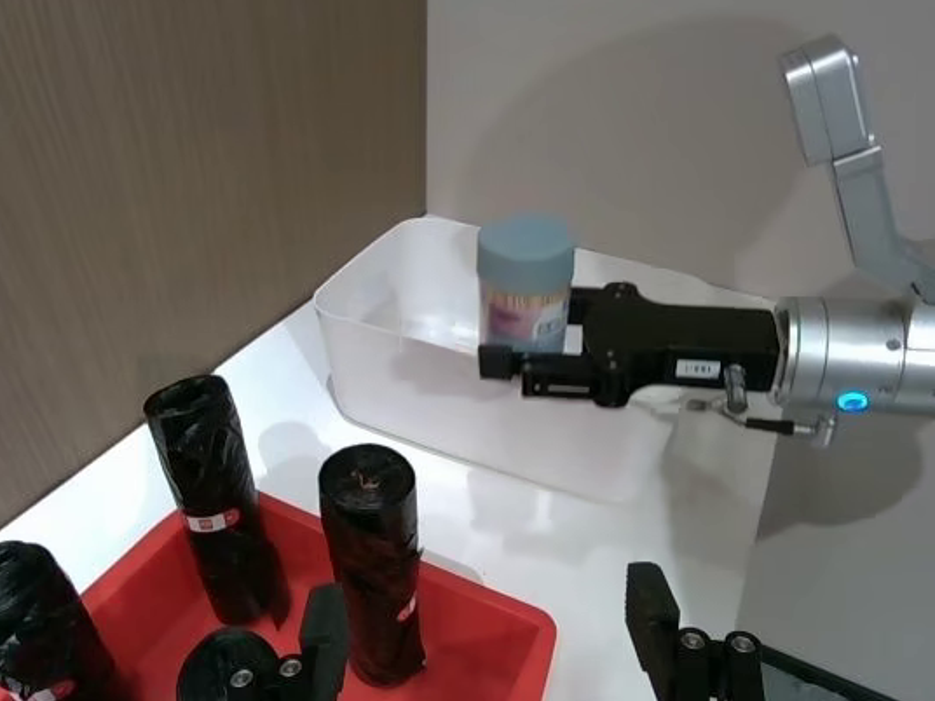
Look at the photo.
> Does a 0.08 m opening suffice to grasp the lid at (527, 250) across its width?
Yes.
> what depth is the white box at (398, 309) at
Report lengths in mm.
Looks like 689 mm.
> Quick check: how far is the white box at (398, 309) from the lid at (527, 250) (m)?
Best guess: 0.365 m.
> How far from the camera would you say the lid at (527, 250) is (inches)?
Depth: 13.2 in.
